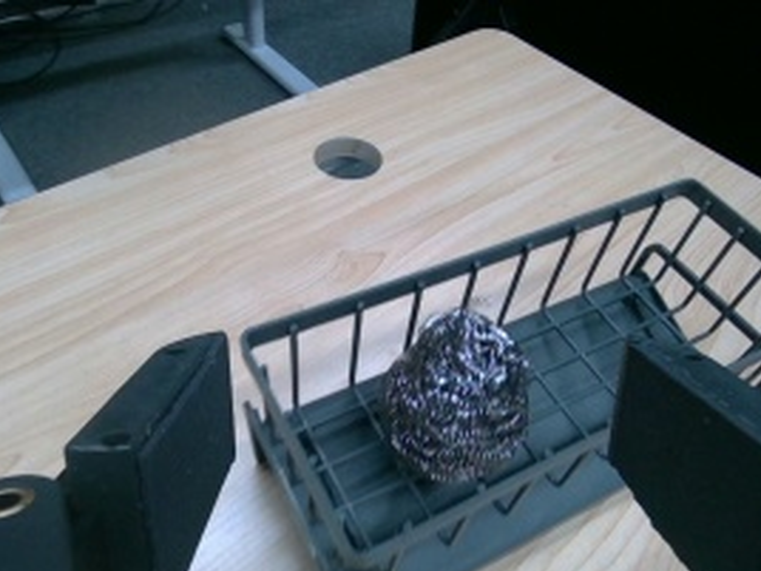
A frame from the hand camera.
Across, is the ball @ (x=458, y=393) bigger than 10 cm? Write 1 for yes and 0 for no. 0
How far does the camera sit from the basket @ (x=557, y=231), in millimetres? 265 mm.
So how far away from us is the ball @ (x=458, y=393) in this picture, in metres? Its depth is about 0.211 m.
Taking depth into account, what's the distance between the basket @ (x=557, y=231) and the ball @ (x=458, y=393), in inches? About 3.9 in.
